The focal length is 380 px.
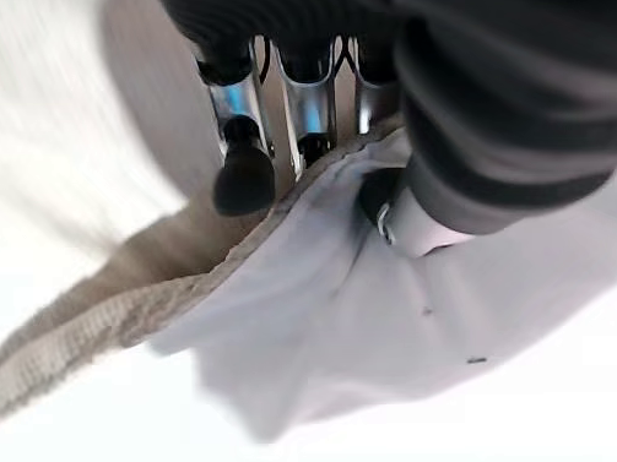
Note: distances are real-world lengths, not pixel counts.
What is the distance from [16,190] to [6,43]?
60mm

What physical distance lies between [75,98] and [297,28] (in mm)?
131

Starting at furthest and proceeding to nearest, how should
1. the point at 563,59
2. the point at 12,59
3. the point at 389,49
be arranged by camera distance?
the point at 12,59
the point at 389,49
the point at 563,59

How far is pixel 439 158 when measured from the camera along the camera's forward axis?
0.234 feet

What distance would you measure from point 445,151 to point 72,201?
0.158m

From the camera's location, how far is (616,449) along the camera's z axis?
18.8cm

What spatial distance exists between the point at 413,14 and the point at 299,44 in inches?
1.95

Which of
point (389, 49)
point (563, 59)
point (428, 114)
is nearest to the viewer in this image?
point (563, 59)

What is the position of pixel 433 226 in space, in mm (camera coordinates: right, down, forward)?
(33, -1, 99)

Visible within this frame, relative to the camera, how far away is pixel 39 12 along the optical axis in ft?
0.532

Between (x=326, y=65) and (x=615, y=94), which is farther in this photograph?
(x=326, y=65)

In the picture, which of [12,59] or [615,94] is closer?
[615,94]

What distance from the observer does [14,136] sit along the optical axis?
165mm

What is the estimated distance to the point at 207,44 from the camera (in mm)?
93

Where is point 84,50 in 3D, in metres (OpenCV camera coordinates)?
(-0.093, -0.074, 0.165)

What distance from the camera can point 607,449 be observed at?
0.616ft

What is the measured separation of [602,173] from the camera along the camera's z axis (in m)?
0.064

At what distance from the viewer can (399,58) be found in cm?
6.4

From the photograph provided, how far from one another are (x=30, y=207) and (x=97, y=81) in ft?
0.198

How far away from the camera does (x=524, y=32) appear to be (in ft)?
0.152

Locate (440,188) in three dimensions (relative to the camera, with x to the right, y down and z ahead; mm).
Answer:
(27, -9, 77)

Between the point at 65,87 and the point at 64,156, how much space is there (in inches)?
1.11

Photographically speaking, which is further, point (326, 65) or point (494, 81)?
point (326, 65)
